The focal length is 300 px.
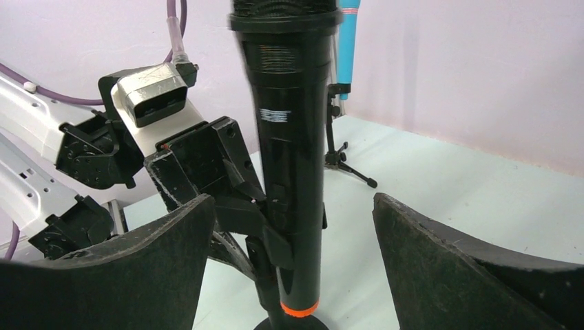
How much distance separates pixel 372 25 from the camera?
79.0 centimetres

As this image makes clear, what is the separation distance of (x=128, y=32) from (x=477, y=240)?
0.757m

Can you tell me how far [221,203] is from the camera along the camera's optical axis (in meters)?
0.224

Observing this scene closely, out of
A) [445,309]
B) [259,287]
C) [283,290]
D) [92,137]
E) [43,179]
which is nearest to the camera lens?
[445,309]

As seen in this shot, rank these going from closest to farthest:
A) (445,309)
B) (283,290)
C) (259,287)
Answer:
(445,309) → (283,290) → (259,287)

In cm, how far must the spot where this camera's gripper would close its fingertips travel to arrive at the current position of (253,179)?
10.9

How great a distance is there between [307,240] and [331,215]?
1.183 ft

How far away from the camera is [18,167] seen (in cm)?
37.3

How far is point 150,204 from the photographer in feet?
2.250

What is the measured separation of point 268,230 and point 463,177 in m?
0.521

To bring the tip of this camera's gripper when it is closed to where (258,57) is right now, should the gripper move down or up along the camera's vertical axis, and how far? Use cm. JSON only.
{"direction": "up", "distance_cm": 6.6}

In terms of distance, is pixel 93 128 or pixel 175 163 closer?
pixel 175 163

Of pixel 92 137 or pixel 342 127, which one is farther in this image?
pixel 342 127

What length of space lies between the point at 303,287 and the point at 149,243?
0.475 feet

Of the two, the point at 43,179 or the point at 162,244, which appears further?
the point at 43,179

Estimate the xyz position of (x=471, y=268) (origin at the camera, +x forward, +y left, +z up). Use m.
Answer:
(0.067, -0.041, -0.023)

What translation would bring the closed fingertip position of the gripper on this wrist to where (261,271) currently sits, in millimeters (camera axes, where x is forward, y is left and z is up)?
(75, 25, -63)

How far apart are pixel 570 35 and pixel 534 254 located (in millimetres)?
369

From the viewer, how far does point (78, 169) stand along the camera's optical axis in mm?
313

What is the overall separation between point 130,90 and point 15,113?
0.203 meters

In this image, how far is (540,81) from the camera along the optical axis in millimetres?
538

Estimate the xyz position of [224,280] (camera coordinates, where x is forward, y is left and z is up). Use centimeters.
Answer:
(45.2, 10.7, -17.4)

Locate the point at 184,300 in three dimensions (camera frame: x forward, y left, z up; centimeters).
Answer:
(10.8, 4.0, -4.9)

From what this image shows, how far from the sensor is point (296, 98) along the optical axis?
0.140m

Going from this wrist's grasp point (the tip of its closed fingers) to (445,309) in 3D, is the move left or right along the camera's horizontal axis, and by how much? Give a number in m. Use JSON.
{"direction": "right", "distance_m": 0.041}

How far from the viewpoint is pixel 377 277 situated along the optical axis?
40.9 centimetres

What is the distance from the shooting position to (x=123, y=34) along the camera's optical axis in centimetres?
63.3
